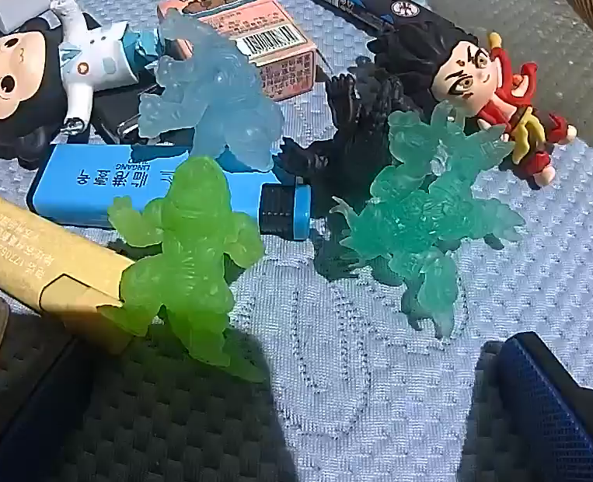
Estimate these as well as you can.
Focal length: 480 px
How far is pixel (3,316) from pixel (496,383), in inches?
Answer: 5.0 in.
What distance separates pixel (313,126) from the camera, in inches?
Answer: 6.0 in.
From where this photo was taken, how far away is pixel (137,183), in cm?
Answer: 12.4 cm.
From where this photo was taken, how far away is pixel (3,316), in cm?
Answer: 11.0 cm.
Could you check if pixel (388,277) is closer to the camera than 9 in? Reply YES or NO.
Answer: YES.
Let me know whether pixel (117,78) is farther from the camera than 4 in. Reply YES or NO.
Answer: YES.
